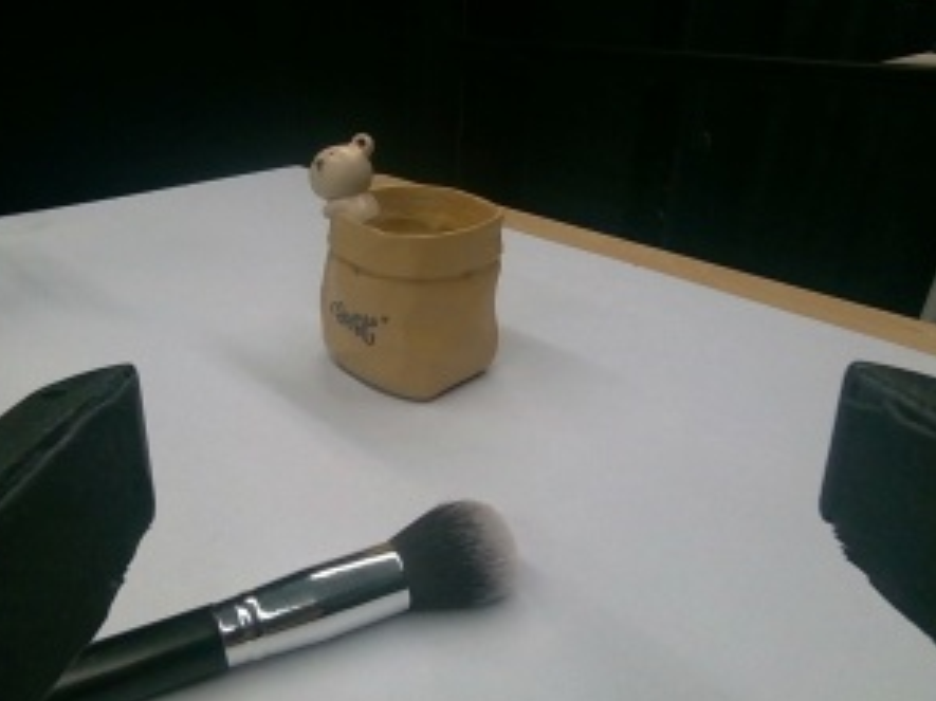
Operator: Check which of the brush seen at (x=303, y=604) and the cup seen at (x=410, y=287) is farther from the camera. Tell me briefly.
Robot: The cup, by depth.
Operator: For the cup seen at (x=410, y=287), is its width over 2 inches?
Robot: yes
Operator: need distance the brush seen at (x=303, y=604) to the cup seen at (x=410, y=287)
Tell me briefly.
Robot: ~5.4 inches
